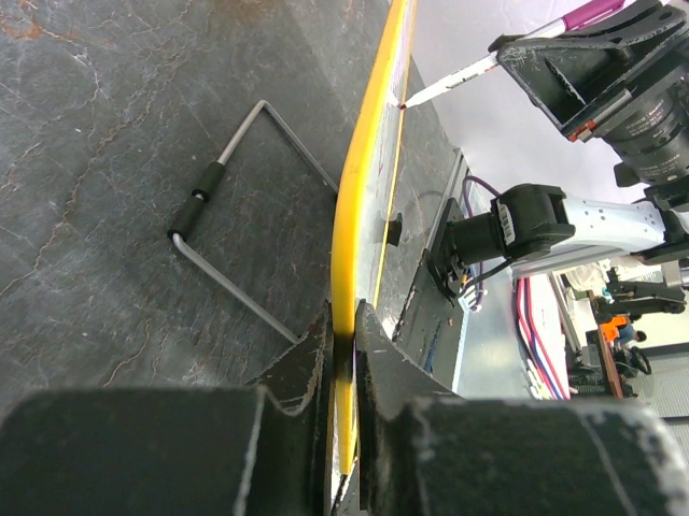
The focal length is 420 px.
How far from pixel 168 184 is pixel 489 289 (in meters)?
0.610

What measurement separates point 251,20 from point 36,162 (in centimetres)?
22.4

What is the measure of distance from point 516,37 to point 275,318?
0.871 ft

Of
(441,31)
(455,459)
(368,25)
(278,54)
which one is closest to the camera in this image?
(455,459)

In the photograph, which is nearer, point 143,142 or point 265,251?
point 143,142

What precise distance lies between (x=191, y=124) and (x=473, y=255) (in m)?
0.407

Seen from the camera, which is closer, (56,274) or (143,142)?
(56,274)

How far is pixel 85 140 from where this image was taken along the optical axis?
19.1 cm

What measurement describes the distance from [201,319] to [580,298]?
156.7 centimetres

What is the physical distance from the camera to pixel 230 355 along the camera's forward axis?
8.97 inches

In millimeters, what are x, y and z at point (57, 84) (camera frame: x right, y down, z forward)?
(-131, -78, 186)

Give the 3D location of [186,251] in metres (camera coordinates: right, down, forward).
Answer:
(-0.084, -0.004, 0.215)

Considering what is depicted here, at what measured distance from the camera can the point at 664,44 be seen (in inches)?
11.25

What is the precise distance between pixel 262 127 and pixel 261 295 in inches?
5.00

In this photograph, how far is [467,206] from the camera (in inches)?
29.05

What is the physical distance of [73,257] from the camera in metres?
0.173

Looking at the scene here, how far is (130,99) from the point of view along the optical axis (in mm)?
217

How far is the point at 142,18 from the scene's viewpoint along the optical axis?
23.8 centimetres

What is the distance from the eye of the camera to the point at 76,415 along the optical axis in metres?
0.033

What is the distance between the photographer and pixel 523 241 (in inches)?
19.46

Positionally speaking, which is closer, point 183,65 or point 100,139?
point 100,139

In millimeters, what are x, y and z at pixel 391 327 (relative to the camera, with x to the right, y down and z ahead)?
(37, 63, 391)

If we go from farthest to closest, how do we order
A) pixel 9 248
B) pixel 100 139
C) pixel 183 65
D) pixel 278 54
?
pixel 278 54
pixel 183 65
pixel 100 139
pixel 9 248
